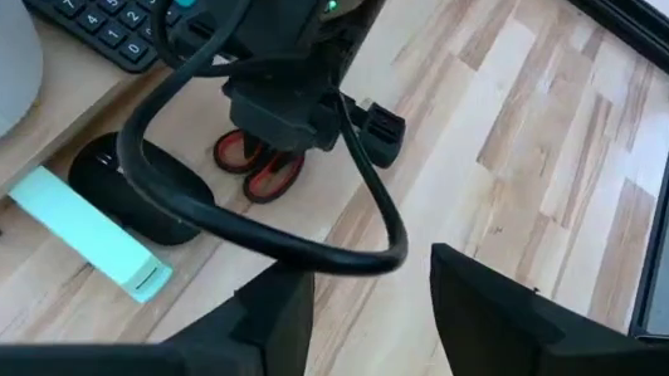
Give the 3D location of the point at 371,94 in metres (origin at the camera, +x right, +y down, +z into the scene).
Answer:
(0.041, -0.103, 0.453)

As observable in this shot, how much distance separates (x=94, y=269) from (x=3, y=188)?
85 millimetres

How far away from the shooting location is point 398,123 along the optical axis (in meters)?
0.346

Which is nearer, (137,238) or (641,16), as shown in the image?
(137,238)

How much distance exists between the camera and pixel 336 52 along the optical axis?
27.9 centimetres

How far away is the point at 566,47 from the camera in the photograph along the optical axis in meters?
0.578

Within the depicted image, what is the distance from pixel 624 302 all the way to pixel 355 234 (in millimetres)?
327

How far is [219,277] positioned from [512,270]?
298mm

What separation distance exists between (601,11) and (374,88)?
0.410 meters

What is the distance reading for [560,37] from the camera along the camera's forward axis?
582mm

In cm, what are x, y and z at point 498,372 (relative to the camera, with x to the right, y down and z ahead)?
(2.8, 3.2, 6.9)

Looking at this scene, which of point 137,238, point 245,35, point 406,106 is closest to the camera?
point 245,35

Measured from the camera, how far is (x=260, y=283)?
79 millimetres

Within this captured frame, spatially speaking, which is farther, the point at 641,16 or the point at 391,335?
the point at 641,16

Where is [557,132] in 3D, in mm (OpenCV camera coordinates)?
(285, -70, 515)

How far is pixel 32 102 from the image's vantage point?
10.90 inches

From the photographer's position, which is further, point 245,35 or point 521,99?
point 521,99

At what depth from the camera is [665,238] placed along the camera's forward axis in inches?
19.79

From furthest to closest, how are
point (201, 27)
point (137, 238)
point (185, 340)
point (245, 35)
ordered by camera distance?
point (137, 238) > point (201, 27) > point (245, 35) > point (185, 340)

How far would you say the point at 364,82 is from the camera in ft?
1.497

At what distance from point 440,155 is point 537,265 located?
6.30 inches

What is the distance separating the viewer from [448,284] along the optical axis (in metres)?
0.090

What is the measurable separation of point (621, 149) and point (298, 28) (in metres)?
0.527
